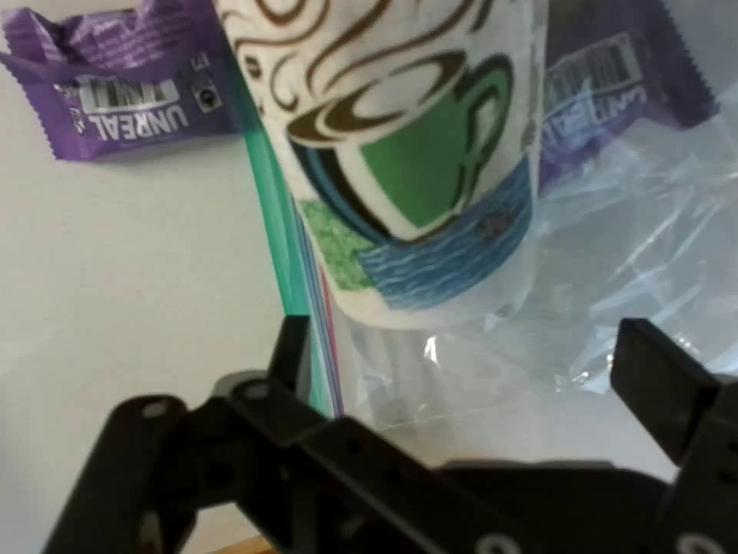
the surface at 47,28 depth (from camera) (millimeters): 170
the surface at 630,167 depth (from camera) (millimeters): 180
the surface at 74,108 depth (from camera) (millimeters): 179
the surface at 354,465 depth (from camera) (millimeters): 86
